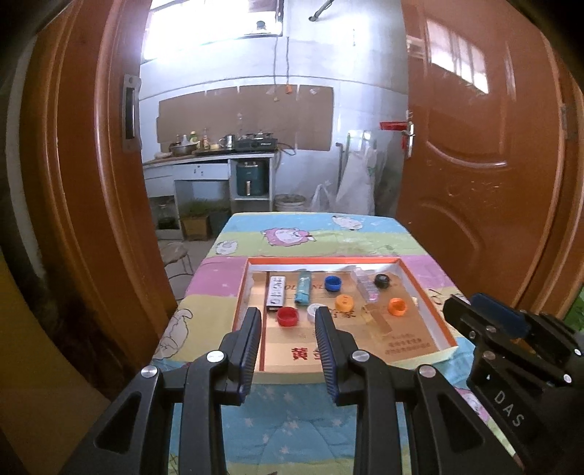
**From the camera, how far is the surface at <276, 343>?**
0.280 meters

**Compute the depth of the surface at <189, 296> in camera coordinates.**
0.348 meters

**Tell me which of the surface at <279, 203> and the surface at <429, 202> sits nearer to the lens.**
the surface at <429, 202>

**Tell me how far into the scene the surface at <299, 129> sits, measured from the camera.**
1.871 meters

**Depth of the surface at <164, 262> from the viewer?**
1.130 meters

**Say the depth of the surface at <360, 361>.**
0.075 meters

